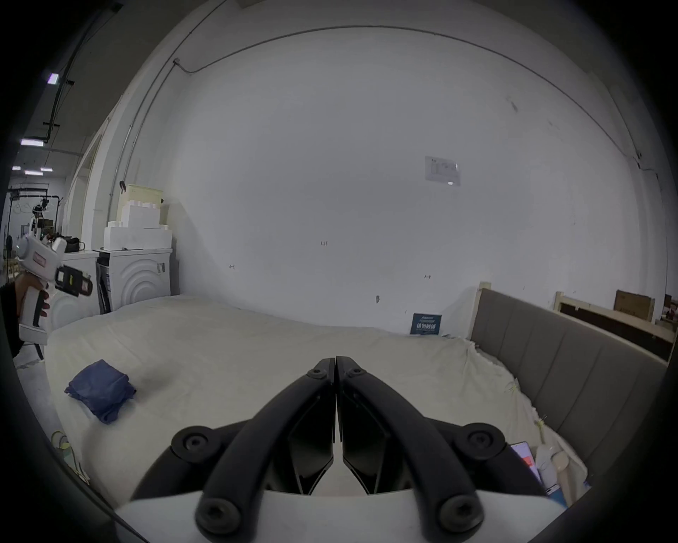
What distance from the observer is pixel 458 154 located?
957mm

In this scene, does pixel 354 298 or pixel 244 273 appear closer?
pixel 354 298

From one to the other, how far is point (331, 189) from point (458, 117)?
1019 millimetres

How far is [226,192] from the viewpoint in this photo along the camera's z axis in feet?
3.995

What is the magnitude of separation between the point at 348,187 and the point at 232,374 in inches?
41.83

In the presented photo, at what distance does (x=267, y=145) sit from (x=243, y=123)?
367mm

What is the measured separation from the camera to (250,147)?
1.160 m

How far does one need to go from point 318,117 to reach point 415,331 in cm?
149.5

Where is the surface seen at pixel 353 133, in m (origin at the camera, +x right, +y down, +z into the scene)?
(0.086, -0.858, 1.048)

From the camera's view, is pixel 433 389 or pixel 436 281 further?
pixel 436 281

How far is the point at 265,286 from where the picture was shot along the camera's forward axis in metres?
1.220

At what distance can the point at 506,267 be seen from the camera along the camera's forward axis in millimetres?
970

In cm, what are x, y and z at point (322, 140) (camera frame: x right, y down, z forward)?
(-10.5, -82.6, 108.2)

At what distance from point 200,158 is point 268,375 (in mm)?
1721

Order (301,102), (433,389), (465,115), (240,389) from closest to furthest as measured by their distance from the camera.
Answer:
(240,389), (433,389), (465,115), (301,102)

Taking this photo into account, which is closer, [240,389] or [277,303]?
[240,389]

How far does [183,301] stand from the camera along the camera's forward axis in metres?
1.072

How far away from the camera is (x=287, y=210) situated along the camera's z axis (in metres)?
1.158

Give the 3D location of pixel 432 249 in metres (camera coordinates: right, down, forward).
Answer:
(0.521, -0.130, 1.048)

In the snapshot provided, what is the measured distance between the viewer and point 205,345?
25.85 inches

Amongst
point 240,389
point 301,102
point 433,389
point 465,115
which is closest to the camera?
point 240,389

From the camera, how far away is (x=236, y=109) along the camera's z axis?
115.2 cm

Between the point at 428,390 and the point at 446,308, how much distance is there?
648 millimetres
